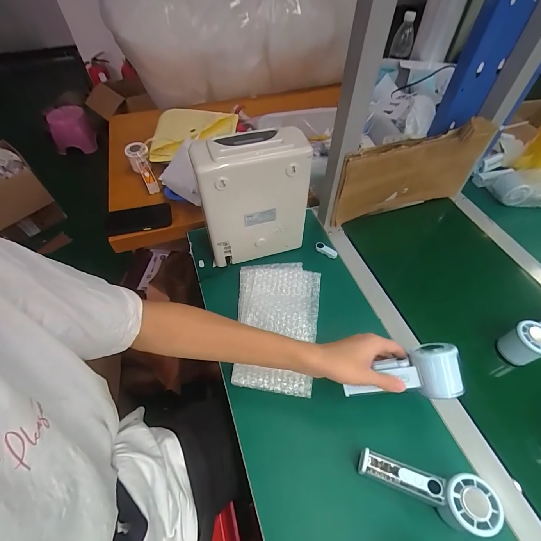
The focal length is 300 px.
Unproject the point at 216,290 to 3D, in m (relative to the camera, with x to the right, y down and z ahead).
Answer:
(-0.110, 0.041, 0.606)

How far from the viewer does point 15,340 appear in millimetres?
241

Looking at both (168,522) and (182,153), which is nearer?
(168,522)

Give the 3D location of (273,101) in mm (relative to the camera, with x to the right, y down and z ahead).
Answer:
(11, -611, 1081)

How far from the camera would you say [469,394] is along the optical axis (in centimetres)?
63.0

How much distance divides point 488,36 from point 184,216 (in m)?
0.657

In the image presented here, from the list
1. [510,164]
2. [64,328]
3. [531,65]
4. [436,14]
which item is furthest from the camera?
[436,14]

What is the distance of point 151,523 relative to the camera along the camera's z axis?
1.269 feet

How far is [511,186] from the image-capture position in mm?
693

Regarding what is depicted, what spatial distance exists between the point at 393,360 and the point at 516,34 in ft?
1.921

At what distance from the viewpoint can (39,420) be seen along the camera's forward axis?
239 millimetres

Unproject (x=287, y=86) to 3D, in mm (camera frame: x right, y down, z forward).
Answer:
(58, -646, 1054)

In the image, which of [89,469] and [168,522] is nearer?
[89,469]

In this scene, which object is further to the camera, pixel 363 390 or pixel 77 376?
pixel 363 390

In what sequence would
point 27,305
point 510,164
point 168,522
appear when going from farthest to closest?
1. point 510,164
2. point 168,522
3. point 27,305

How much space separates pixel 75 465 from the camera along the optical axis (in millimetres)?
272

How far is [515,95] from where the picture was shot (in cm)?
56.1

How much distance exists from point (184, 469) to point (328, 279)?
414 millimetres

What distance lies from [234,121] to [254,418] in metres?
0.728

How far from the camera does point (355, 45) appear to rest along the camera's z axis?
41.5 centimetres

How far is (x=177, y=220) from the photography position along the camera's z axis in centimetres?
68.9

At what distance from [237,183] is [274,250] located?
0.635 ft

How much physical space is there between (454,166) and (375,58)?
0.350 m
